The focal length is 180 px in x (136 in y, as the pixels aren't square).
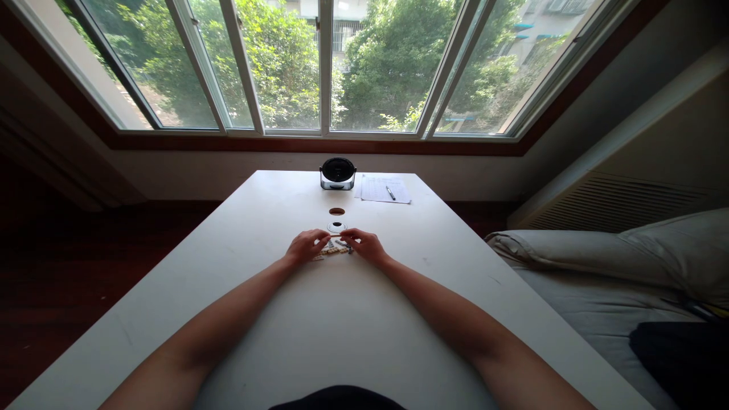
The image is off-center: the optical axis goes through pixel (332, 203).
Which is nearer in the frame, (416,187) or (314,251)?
(314,251)

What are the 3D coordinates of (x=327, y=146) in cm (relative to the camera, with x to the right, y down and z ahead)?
(-4.3, -63.0, 147.6)

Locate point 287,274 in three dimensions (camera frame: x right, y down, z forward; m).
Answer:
(-0.097, 0.200, 0.380)

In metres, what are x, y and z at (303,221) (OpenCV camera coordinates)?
(-0.105, 0.082, 0.629)

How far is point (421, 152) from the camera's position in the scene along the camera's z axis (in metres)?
1.58

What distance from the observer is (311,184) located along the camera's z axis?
89.9 centimetres

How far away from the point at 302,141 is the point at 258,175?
0.64m

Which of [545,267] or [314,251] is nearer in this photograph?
[314,251]

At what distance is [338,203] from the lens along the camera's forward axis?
0.74 m

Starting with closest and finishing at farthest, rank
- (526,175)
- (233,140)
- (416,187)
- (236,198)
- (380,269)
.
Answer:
(380,269) → (236,198) → (416,187) → (233,140) → (526,175)

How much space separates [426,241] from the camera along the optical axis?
0.54 meters

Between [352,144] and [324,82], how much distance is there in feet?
1.75

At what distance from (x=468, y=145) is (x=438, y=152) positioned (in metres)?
0.22

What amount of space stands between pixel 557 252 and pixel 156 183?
2.95 metres

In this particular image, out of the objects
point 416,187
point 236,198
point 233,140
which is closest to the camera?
point 236,198

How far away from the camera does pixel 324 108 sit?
114.0 cm

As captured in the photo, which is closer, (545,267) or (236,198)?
(236,198)

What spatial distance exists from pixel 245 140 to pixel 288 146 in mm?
340

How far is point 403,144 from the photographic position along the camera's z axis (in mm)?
1427

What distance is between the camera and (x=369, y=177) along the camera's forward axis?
3.097 ft

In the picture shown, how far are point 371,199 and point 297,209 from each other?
315 millimetres

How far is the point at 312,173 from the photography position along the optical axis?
102.0 centimetres

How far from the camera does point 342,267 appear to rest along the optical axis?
1.364 ft
